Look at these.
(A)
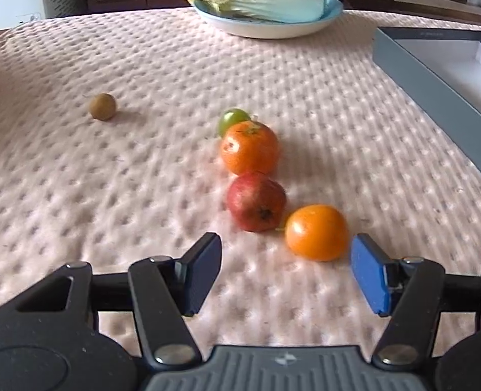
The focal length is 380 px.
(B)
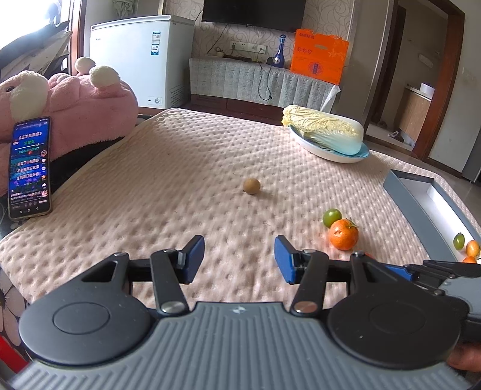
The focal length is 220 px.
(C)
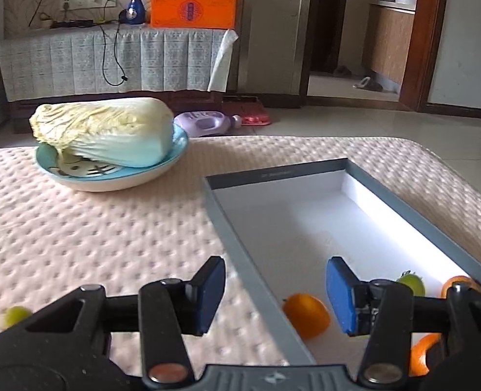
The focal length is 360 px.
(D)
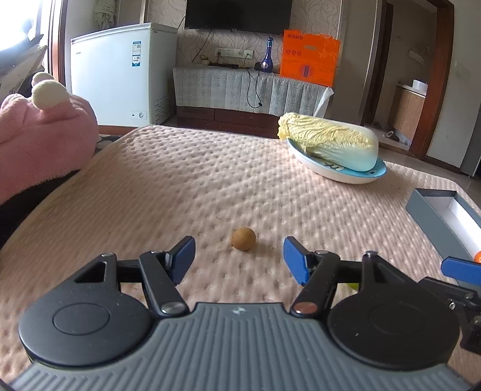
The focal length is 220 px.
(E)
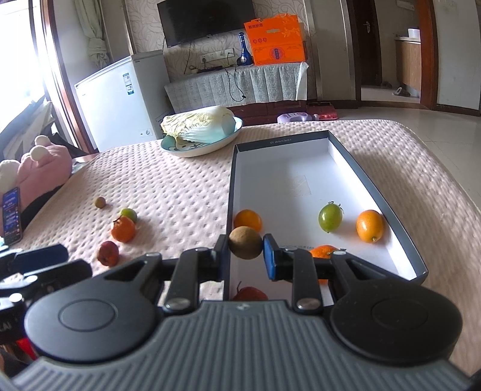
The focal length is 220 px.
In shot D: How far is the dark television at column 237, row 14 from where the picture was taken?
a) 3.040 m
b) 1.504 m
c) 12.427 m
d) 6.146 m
b

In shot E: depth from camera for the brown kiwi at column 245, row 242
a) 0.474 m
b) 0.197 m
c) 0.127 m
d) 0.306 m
c

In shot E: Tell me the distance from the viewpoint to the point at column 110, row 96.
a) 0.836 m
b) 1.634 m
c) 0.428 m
b

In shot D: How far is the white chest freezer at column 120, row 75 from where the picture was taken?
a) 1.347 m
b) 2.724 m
a

